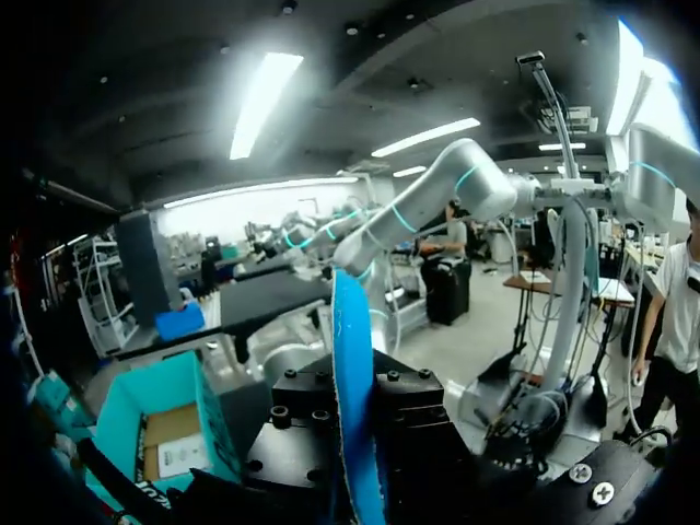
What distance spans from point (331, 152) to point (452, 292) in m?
4.889

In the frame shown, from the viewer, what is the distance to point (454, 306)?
2.133 m

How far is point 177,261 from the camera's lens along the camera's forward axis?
4220mm

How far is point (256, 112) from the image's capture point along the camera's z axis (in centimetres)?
244.8

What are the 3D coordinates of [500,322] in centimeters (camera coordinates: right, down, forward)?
(146.1, 54.1, 197.0)

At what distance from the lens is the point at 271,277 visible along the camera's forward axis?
2.110 meters

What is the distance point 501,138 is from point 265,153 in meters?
5.755

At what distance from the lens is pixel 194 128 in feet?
8.718

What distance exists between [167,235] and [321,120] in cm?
438.6

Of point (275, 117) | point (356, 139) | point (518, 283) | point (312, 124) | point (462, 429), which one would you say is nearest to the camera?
point (462, 429)

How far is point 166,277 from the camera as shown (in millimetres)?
1285

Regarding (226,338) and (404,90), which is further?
(404,90)

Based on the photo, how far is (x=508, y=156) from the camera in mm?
4799

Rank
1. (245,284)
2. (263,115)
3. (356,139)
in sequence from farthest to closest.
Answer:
(356,139) > (263,115) > (245,284)

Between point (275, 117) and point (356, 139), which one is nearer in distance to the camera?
point (275, 117)

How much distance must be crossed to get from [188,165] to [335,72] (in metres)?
4.192

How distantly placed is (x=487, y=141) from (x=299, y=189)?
5186mm

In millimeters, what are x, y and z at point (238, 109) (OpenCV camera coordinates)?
(-1827, -2480, 2634)

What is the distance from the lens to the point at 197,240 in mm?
4529

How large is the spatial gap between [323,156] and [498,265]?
16.806ft

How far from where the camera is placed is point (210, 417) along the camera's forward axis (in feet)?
0.965

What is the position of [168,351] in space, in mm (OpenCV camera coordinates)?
(-1039, 461, 909)
